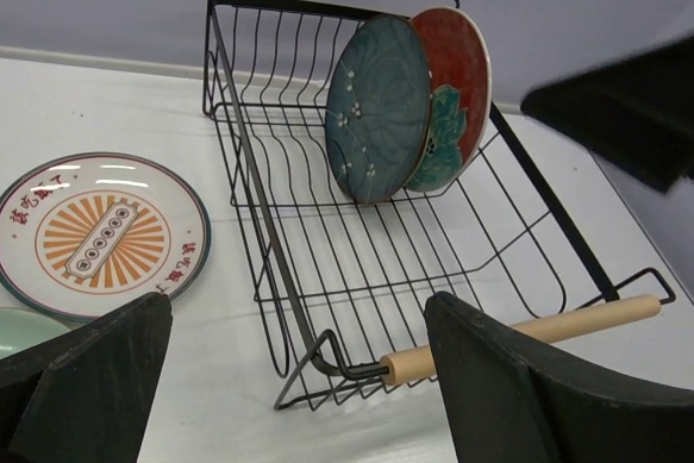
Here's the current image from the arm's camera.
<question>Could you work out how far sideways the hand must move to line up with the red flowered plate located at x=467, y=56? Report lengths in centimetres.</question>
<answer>It comes to 16.6cm right.</answer>
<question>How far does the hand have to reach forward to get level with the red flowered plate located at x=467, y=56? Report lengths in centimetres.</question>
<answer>Still 38.4cm.</answer>
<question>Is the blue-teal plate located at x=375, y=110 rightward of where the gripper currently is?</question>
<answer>Yes.</answer>
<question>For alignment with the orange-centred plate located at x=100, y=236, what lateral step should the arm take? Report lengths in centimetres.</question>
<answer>It comes to 20.7cm left.</answer>
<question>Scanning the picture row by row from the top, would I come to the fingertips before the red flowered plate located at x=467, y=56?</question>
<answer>No.</answer>
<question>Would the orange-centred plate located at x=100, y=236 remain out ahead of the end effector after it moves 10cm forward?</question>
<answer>Yes.</answer>
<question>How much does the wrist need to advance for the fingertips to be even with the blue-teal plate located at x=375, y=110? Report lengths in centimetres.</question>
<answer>37.1cm ahead.</answer>
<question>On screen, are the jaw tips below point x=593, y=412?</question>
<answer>No.</answer>
